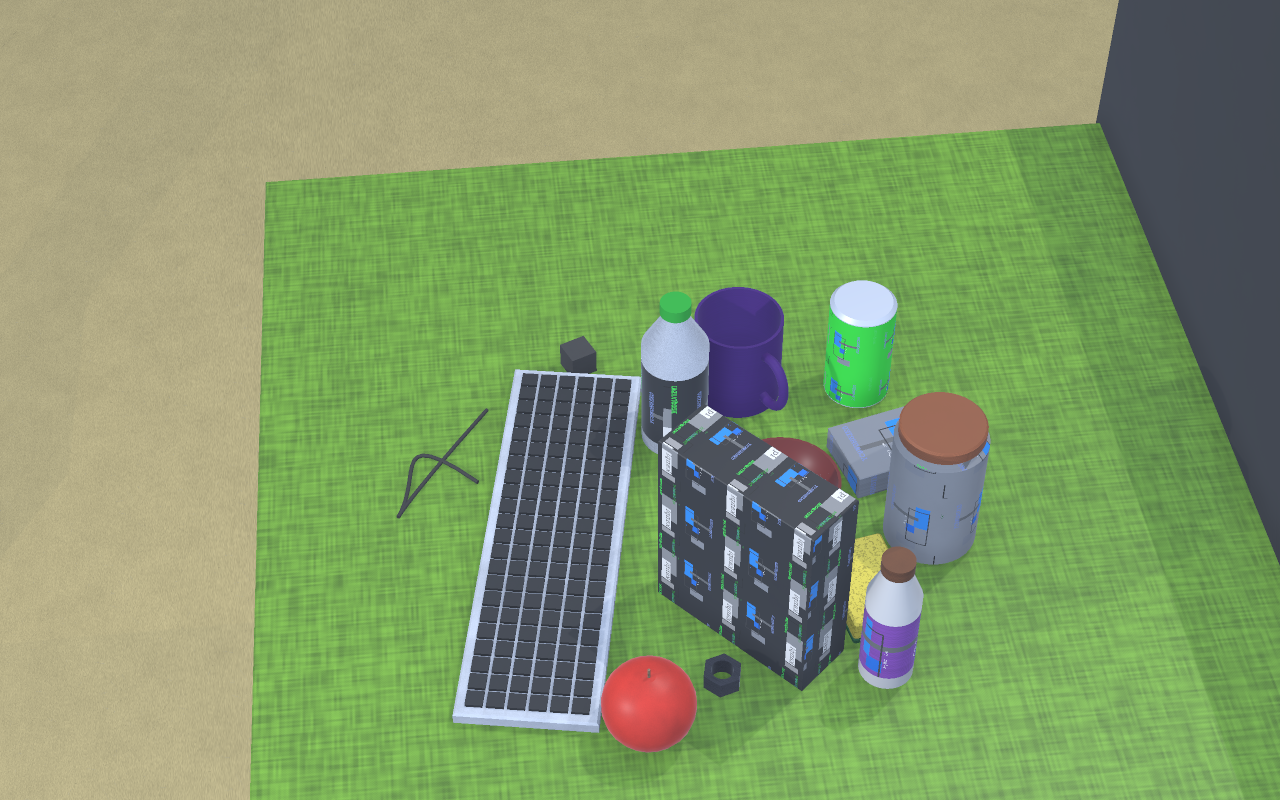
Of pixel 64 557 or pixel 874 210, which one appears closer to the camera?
pixel 874 210

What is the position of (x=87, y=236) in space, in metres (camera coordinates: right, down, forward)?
(-0.938, -0.278, 3.635)

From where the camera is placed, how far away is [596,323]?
2255 mm

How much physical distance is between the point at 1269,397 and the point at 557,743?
742 mm

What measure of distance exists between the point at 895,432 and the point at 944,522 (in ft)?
0.318

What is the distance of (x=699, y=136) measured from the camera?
3.814 meters

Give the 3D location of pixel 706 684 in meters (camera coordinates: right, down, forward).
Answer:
(0.060, 0.255, 1.917)

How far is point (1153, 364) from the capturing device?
2.208 metres

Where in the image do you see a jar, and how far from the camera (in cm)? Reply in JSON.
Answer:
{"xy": [936, 477], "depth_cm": 192.9}

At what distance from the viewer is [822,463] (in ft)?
6.828

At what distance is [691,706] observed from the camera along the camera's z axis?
1844 mm

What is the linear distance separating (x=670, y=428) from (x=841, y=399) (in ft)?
0.618

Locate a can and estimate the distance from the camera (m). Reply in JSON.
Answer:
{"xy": [859, 343], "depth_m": 2.096}

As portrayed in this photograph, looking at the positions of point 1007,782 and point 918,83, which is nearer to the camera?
point 1007,782

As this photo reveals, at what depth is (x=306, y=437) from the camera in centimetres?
214.2

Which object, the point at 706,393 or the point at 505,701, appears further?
the point at 706,393

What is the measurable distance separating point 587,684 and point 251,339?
1694 mm

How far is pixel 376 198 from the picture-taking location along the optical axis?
239.7cm

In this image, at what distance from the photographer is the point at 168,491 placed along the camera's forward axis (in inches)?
127.14
